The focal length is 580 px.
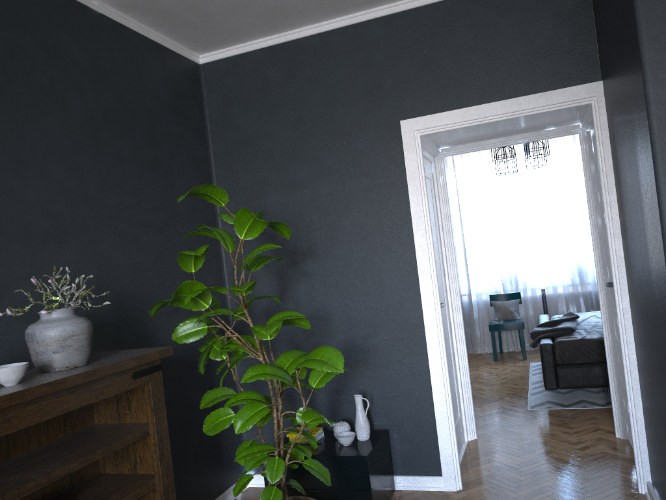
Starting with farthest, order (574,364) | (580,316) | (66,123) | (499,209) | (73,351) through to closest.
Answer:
(499,209)
(580,316)
(574,364)
(66,123)
(73,351)

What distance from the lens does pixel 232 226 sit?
13.1 ft

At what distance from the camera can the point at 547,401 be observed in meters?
5.18

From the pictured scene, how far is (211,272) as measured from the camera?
3.86m

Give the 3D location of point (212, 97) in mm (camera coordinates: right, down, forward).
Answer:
(-838, -1124, 4008)

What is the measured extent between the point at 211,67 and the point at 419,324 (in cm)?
226

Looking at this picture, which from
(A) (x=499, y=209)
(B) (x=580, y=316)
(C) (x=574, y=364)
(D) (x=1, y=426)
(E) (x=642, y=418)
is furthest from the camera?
(A) (x=499, y=209)

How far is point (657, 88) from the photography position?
6.90ft

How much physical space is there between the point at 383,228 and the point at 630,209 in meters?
1.41

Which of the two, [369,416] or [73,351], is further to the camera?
[369,416]

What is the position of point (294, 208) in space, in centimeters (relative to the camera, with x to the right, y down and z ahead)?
(-26, -34, 383)

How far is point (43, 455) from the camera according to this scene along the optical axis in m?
2.25

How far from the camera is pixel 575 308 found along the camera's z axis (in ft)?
24.5

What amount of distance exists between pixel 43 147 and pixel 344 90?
72.4 inches

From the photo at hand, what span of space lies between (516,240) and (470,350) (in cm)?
164

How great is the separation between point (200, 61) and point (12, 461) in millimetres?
2830

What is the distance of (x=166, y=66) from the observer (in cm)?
365

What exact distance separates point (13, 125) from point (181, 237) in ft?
4.12

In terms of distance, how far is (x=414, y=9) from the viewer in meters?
3.52

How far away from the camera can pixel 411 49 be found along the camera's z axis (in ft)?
11.6

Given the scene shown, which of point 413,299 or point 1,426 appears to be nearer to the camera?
point 1,426

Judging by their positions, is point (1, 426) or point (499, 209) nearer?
point (1, 426)

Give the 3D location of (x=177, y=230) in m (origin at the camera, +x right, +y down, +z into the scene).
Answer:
(-0.96, -0.17, 3.55)
